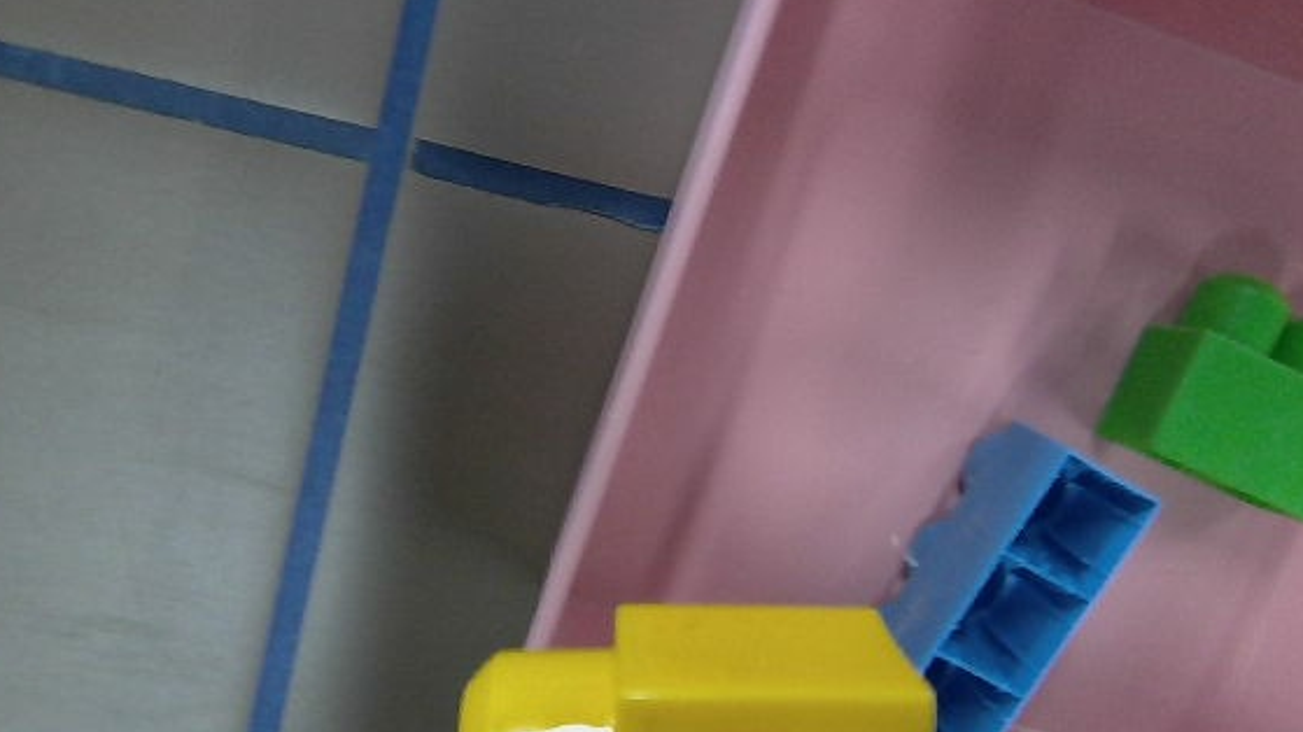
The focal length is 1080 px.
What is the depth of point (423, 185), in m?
0.325
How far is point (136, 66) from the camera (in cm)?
31.5
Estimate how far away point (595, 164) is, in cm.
32.6
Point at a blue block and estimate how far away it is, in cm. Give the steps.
Pixel: (1008, 572)
Edge pixels: (915, 540), (1063, 642)
Apparent size = √((1063 - 915)² + (642 - 540)²) = 180 px
Physical size ≈ 5.5 cm
Depth = focal length × physical size / apparent size = 1080 × 5.5 / 180 = 33.0 cm
